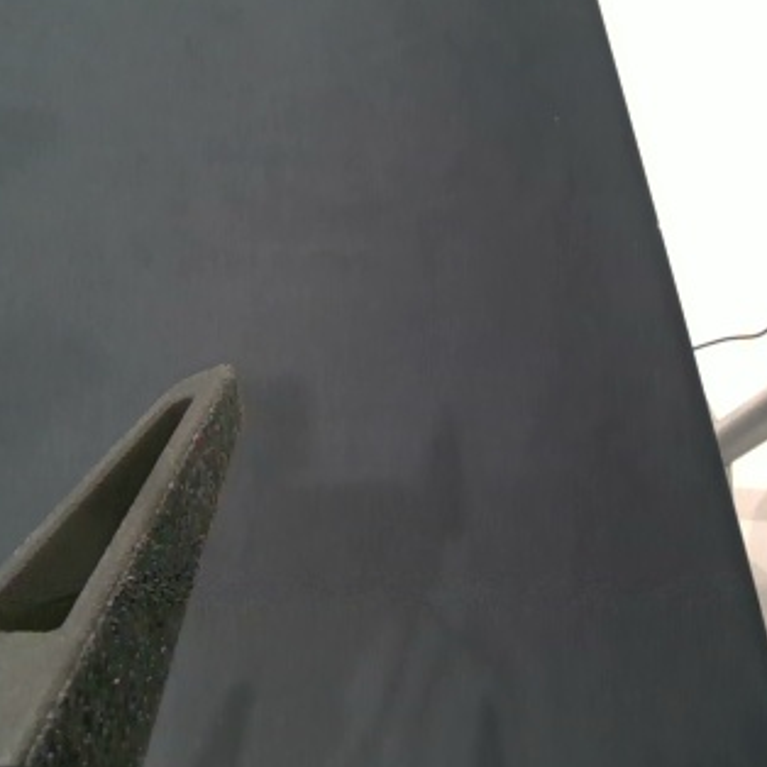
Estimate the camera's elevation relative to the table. About 34.9cm
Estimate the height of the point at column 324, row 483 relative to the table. About 0.0cm
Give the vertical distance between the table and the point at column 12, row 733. About 27.0cm
